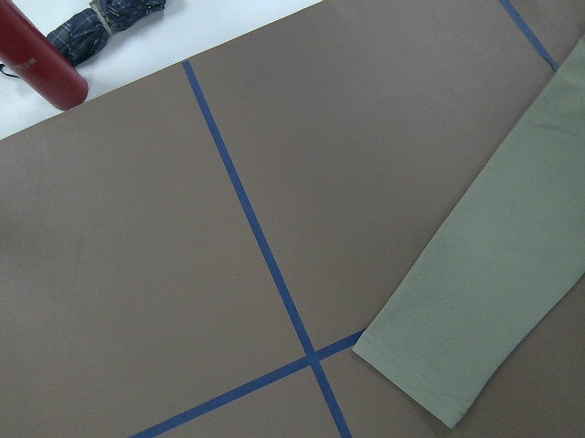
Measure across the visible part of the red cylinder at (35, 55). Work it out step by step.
Physical size ≈ 6.2 cm
Opposite edges: (16, 74), (49, 43)
Size in pixels = √((49 - 16)² + (74 - 43)²) = 45 px
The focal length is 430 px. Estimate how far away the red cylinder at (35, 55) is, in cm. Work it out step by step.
Depth = focal length × physical size / size in pixels = 430 × 6.2 / 45 = 59.2 cm
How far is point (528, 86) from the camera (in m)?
0.500
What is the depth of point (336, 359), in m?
0.436
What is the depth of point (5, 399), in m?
0.452
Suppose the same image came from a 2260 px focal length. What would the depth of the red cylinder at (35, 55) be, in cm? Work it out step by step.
Depth = focal length × physical size / size in pixels = 2260 × 6.2 / 45 = 311.4 cm
